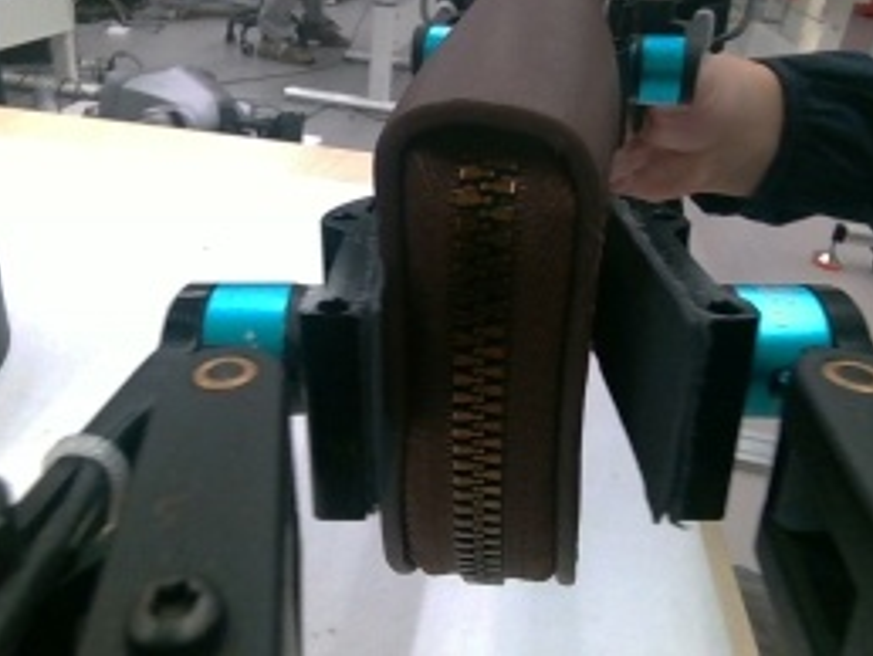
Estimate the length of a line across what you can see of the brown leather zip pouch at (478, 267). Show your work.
Actual size ≈ 2.4 cm
Edge pixels: (384, 267), (597, 267)
Size in the image = 597 − 384 = 213 px
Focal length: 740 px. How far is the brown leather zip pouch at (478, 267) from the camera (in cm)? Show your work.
Depth = focal length × actual size ÷ size in the image = 740 × 2.4 ÷ 213 = 8.3 cm
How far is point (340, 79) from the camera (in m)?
3.047
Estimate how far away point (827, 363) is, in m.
0.074
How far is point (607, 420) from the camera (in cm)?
31.4
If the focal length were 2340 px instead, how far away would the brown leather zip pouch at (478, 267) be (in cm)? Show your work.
Depth = focal length × actual size ÷ size in the image = 2340 × 2.4 ÷ 213 = 26.4 cm
